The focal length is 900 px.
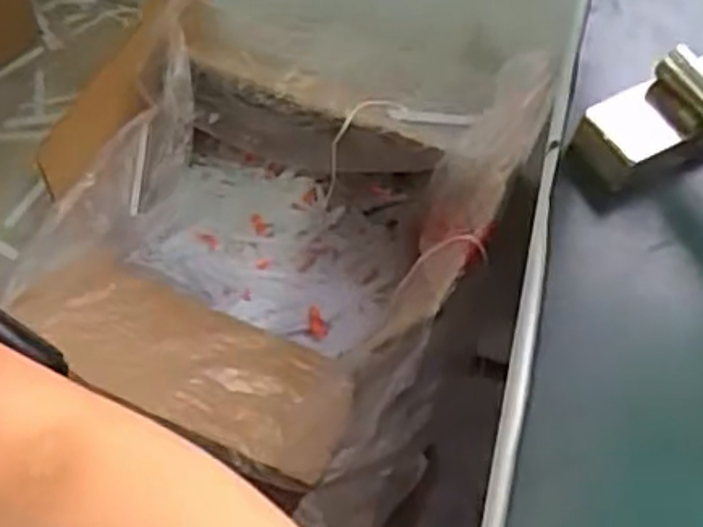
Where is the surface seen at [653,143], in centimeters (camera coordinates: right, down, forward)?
(14.4, -5.9, 45.1)

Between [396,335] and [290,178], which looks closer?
[396,335]

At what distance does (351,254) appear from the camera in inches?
40.84

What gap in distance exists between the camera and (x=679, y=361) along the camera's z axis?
429 millimetres

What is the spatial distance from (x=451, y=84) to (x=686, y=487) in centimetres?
84.8

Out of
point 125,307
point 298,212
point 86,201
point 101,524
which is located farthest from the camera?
point 298,212

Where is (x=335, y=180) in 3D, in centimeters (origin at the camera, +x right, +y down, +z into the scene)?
(-2.1, -9.9, 106.3)

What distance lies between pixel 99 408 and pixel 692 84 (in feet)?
1.04

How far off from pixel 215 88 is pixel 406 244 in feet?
0.97

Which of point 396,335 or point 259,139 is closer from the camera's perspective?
point 396,335

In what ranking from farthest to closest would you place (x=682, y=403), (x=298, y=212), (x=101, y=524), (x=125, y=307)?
(x=298, y=212)
(x=125, y=307)
(x=682, y=403)
(x=101, y=524)

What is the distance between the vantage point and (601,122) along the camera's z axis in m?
0.45

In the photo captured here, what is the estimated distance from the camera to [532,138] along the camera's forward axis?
837mm

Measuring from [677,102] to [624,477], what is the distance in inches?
7.32

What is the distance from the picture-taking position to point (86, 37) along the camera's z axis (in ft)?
4.37

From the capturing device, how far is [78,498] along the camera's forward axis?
304 mm

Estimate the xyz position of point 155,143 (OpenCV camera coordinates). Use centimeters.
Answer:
(-20.0, -12.3, 89.3)

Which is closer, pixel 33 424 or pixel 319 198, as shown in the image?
pixel 33 424

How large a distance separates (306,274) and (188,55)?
0.28m

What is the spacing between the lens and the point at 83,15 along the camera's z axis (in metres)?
1.34

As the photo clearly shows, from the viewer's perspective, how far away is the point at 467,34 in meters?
1.14

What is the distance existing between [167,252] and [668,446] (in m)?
0.69

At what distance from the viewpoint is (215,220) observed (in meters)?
1.02
